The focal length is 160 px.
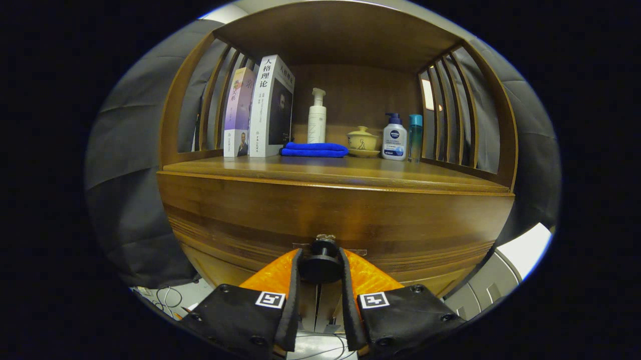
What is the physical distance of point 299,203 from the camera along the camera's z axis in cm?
14.8

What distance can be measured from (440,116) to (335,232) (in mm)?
419

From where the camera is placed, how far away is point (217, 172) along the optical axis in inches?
6.20

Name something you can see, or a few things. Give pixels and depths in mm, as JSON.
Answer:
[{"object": "wooden back panel", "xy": [360, 95], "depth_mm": 414}, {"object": "slim teal bottle", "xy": [415, 137], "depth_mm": 340}, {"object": "drawer knob", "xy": [321, 264], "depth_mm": 110}, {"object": "tall white pump bottle", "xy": [316, 117], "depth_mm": 350}, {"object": "saucer", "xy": [364, 153], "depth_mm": 358}, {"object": "folded blue cloth", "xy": [314, 149], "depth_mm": 321}]

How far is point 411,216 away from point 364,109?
0.412 metres

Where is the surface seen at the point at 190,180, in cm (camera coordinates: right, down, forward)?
(-17.2, -1.0, 15.8)

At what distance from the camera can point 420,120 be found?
12.65 inches

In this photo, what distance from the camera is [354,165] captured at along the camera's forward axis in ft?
0.732

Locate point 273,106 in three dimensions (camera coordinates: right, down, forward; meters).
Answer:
(-0.102, -0.183, 0.278)

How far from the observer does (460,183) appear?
0.141 meters

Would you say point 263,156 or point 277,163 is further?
point 263,156

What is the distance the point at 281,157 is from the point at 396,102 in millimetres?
398

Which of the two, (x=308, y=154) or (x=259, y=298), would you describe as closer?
(x=259, y=298)

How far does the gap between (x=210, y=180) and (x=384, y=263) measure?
0.223 metres

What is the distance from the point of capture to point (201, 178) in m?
0.154

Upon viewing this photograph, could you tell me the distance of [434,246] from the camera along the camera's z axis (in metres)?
0.147

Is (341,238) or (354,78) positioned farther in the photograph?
(354,78)

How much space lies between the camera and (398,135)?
1.154ft
